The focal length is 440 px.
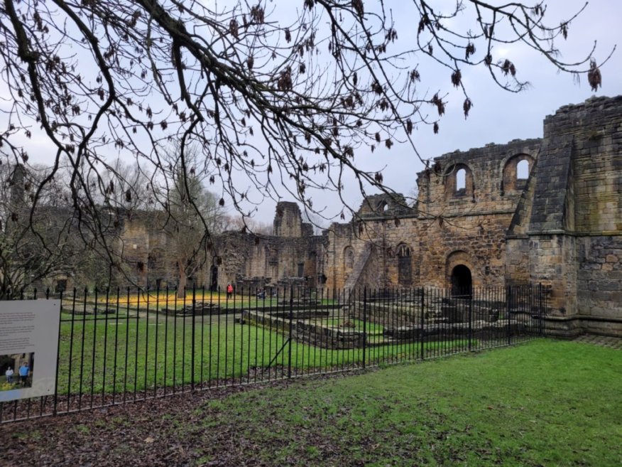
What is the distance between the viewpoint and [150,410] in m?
6.16

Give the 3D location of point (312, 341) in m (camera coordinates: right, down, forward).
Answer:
(0.03, 2.95, 12.03)

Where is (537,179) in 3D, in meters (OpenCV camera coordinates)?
(7.14, -1.70, 13.91)

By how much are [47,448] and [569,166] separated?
47.5ft

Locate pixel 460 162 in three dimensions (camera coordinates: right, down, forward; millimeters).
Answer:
(7718, -3666, 22750)

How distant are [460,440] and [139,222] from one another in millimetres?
30835

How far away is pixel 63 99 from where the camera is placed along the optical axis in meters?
5.07

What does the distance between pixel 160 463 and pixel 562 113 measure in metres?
15.0

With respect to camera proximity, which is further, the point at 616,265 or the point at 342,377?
the point at 616,265

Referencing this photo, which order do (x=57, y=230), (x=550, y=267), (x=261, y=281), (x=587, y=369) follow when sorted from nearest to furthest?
(x=587, y=369)
(x=550, y=267)
(x=57, y=230)
(x=261, y=281)

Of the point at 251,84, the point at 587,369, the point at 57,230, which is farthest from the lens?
the point at 57,230

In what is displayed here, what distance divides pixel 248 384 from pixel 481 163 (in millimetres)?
18341

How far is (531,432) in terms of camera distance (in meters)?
5.36

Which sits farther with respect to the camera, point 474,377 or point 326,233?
point 326,233

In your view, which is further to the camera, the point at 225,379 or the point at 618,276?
the point at 618,276

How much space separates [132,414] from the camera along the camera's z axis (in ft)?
19.6

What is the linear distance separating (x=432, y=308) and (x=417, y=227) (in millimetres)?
9551

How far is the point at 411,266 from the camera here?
981 inches

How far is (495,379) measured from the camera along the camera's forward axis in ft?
26.0

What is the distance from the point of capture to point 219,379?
8.14 m

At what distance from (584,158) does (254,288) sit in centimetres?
2146

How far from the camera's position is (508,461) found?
4.52 m

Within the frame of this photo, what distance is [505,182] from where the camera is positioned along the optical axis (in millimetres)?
21328
